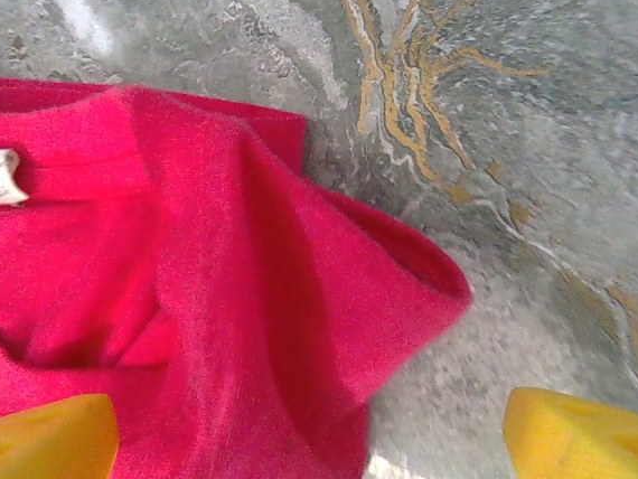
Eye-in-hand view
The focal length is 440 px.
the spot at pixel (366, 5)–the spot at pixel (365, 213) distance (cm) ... 5.7
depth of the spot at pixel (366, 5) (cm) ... 11.9
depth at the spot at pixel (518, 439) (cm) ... 9.0
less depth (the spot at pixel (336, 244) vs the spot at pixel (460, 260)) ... spot at pixel (336, 244)
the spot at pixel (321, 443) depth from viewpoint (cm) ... 10.6
